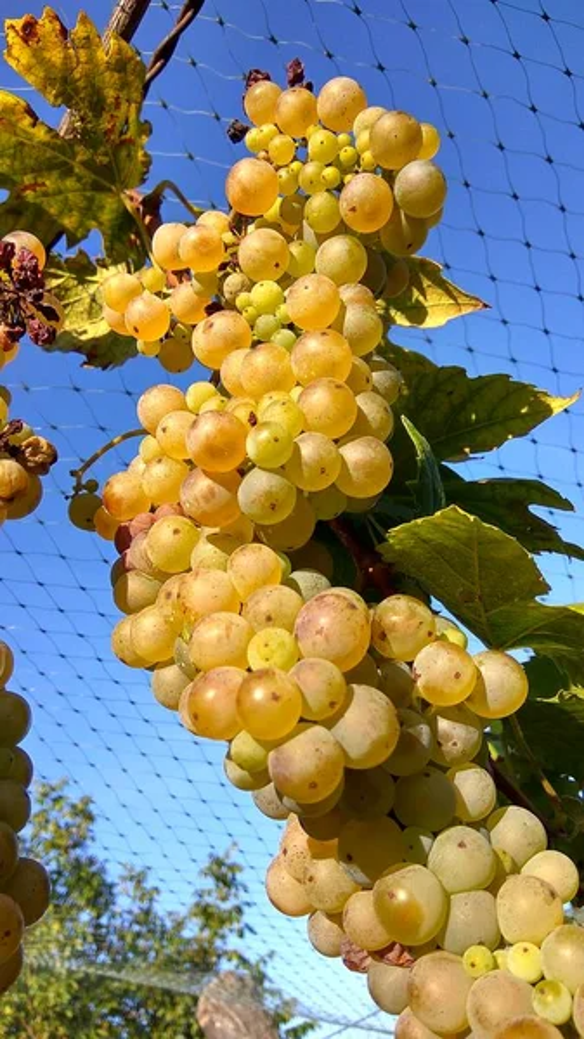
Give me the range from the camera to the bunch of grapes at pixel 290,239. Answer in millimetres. Approximately 376mm.
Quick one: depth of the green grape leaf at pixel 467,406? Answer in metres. Its depth is about 0.407m.
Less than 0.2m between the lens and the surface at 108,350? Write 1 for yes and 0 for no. 0
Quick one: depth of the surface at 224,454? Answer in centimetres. Depth: 32.3cm.
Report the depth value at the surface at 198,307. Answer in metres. About 0.379m.
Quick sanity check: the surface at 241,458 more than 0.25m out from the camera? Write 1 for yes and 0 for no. 1
